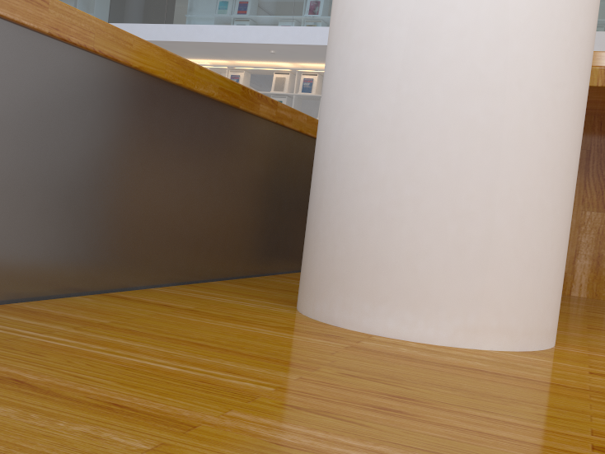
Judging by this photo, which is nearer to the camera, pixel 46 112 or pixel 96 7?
pixel 46 112

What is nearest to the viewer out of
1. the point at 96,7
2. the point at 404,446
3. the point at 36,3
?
the point at 404,446

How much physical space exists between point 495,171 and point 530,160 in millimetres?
58

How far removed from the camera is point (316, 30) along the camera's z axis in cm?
879

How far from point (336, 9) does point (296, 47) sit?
809 centimetres

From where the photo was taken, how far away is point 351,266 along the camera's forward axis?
1.08 m

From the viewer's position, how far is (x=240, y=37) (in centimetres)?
915

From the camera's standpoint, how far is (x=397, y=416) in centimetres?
63

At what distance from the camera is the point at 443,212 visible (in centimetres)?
103

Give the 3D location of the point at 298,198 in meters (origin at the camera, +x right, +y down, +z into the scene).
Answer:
(-0.01, -0.07, 1.91)

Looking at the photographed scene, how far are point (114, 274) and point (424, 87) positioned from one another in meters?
0.57

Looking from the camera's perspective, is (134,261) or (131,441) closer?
(131,441)

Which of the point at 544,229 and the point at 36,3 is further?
the point at 544,229

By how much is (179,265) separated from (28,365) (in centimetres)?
72

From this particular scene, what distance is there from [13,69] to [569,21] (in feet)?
2.52

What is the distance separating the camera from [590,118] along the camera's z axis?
224 centimetres

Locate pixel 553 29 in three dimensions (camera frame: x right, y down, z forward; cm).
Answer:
(35, -28, 104)

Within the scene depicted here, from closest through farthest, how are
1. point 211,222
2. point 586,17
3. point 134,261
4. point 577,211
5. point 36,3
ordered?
1. point 36,3
2. point 586,17
3. point 134,261
4. point 211,222
5. point 577,211

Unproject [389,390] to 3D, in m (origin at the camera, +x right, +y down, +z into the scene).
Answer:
(0.09, 0.16, 0.72)

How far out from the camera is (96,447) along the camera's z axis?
18.4 inches

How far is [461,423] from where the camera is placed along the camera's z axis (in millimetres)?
630

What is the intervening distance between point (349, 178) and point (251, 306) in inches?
10.9

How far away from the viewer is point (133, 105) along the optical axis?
118 cm
